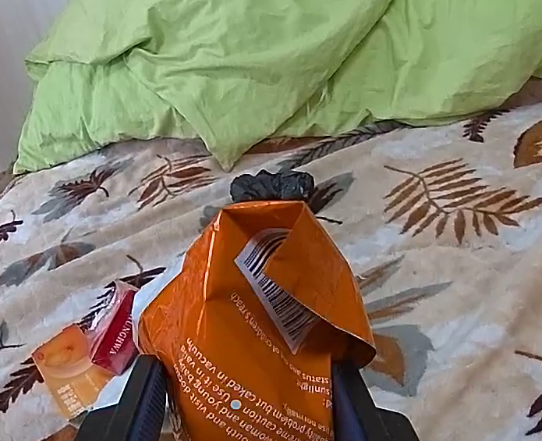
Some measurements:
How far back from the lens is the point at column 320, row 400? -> About 102 mm
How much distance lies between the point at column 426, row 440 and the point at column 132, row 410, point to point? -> About 192 mm
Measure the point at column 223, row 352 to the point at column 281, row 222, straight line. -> About 32 mm
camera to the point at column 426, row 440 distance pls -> About 227 mm
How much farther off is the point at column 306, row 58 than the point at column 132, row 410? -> About 501 mm
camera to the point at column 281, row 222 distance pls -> About 109 mm
